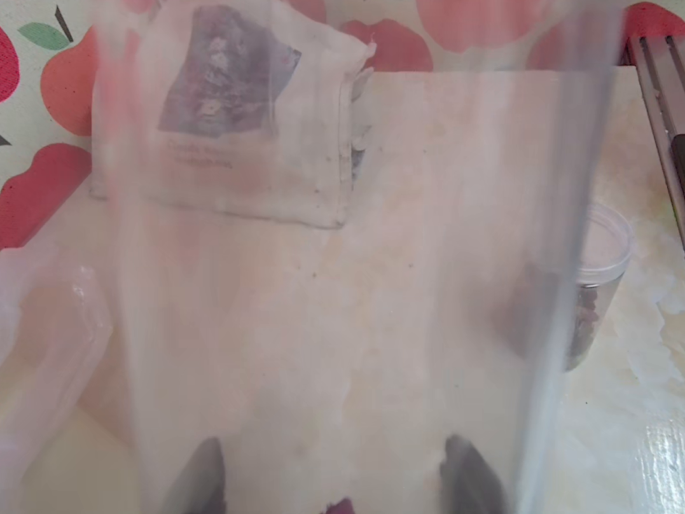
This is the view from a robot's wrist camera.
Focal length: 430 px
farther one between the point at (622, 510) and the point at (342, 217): The point at (342, 217)
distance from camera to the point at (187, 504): 77 millimetres
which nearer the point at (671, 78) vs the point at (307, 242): The point at (307, 242)
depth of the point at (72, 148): 614 millimetres
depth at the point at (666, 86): 501 millimetres
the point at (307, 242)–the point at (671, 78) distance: 487 millimetres
